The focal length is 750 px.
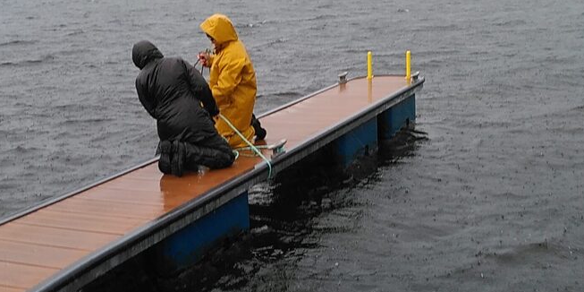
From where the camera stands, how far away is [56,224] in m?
7.30

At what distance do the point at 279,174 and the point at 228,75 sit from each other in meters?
3.04

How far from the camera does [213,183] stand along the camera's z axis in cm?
830

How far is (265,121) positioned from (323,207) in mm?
2195

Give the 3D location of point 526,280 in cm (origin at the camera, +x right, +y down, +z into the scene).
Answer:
(246, 142, 806)

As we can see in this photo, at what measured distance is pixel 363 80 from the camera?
52.8ft

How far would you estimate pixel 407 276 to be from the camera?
8203mm

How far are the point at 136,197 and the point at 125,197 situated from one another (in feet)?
0.42

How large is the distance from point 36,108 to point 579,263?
15080 mm

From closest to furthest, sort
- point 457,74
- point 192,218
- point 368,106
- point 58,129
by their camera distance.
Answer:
point 192,218
point 368,106
point 58,129
point 457,74

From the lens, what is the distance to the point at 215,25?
8766 millimetres

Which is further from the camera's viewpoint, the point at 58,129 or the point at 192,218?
the point at 58,129

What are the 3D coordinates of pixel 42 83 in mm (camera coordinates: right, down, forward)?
(-8144, -2028, 24184)

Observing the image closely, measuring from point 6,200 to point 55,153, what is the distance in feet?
10.3

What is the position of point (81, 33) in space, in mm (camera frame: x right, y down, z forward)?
(-12891, -6881, 45507)

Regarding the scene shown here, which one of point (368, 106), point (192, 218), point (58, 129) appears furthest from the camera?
point (58, 129)

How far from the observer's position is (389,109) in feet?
46.0

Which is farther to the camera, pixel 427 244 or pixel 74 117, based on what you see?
pixel 74 117

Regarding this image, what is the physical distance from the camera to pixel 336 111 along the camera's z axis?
1258 cm

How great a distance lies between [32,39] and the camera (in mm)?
41507

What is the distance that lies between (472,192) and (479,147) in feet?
9.40

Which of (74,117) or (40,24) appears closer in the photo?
(74,117)

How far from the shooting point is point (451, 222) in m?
9.82
